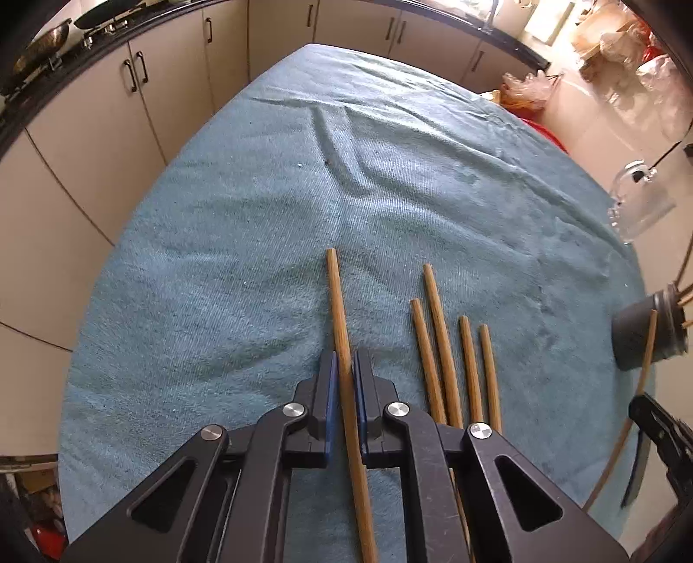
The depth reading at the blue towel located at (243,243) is 14.2 cm.
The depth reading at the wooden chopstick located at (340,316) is 13.4 cm.
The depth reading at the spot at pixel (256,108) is 19.1 cm.
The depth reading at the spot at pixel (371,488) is 10.7 cm.
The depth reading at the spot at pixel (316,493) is 10.1 cm.
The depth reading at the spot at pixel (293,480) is 10.2 cm.
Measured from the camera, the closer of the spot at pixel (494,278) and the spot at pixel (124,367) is the spot at pixel (124,367).
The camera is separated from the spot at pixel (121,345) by 10.5 cm.
